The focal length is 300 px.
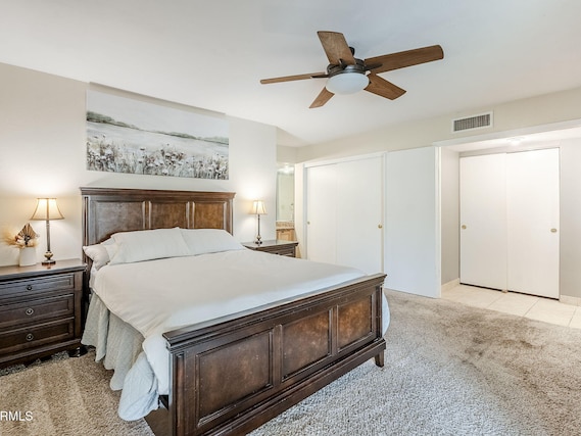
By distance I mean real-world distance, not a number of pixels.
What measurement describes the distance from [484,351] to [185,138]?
12.8 ft

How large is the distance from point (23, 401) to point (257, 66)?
3.05 m

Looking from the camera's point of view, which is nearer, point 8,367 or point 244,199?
point 8,367

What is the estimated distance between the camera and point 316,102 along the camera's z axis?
9.86 feet

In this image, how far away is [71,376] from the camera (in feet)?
7.34

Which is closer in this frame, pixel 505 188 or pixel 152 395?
pixel 152 395

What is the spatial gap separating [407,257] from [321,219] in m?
1.82

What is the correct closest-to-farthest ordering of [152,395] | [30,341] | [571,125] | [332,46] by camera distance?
[152,395] → [332,46] → [30,341] → [571,125]

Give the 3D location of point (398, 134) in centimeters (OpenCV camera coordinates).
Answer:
(165, -128, 464)

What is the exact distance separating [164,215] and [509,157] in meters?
5.02

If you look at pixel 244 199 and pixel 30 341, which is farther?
pixel 244 199

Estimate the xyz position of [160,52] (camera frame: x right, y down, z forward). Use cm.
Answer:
(-109, -139, 252)

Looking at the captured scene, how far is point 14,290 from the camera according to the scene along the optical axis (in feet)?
7.57

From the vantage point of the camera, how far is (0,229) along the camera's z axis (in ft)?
8.87

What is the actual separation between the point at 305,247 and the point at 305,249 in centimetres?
4

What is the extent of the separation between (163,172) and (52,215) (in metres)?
1.23

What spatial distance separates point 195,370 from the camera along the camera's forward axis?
1.42 m

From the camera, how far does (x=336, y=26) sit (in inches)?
84.5

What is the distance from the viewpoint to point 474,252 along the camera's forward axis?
5017 millimetres

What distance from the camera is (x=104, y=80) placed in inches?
120

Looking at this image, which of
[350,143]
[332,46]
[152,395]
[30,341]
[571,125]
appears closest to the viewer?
[152,395]

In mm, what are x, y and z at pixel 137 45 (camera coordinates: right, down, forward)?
(-1227, -1382, 2401)

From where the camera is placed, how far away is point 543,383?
2.20 metres
